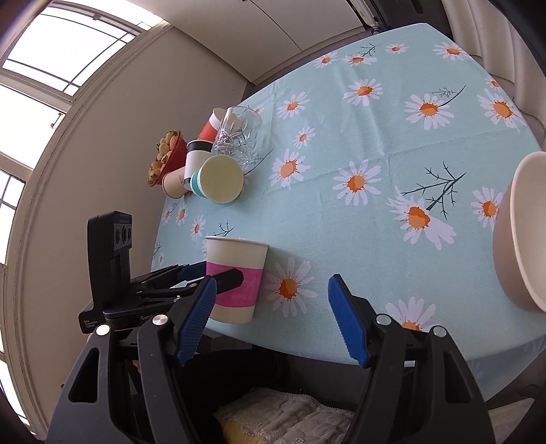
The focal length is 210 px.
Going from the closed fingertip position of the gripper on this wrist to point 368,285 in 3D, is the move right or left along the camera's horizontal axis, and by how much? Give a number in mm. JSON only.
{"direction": "right", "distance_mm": 86}

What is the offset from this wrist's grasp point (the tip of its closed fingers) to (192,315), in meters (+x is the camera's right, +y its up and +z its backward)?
(-0.035, -0.003, 0.047)

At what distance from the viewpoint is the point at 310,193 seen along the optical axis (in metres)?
0.24

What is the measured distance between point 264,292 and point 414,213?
0.18 meters

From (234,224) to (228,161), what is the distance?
10.1 cm

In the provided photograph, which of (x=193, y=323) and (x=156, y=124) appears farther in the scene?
(x=156, y=124)

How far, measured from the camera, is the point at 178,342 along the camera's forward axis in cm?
6.6

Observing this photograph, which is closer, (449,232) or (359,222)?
(449,232)

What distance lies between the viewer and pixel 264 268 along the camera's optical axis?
0.830 ft

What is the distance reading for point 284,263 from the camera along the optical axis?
23.7 centimetres

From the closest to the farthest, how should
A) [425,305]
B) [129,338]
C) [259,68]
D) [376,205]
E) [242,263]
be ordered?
[129,338]
[425,305]
[376,205]
[242,263]
[259,68]

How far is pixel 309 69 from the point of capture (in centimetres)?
32.6

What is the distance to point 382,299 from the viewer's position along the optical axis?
154 millimetres

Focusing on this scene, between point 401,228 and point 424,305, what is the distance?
0.07m

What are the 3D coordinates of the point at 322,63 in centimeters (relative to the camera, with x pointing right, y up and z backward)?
(10.1, 31.8, -30.5)

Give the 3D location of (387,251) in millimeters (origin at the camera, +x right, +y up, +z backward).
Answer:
(103, -22, -164)

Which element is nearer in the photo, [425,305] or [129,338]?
[129,338]

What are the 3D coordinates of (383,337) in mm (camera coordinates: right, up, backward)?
(43, -41, -63)

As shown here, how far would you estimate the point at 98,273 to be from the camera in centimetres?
12.8

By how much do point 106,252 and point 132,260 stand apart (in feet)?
2.36

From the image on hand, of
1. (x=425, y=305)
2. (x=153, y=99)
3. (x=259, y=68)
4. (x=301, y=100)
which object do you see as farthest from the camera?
(x=259, y=68)

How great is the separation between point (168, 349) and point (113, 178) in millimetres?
890

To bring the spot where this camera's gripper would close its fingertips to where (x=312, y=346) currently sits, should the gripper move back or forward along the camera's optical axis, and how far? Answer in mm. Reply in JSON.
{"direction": "forward", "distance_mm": 51}

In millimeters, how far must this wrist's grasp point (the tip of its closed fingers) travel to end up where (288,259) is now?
107

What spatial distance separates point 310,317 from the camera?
0.19 metres

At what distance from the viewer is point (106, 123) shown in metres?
0.62

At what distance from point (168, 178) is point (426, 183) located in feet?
1.60
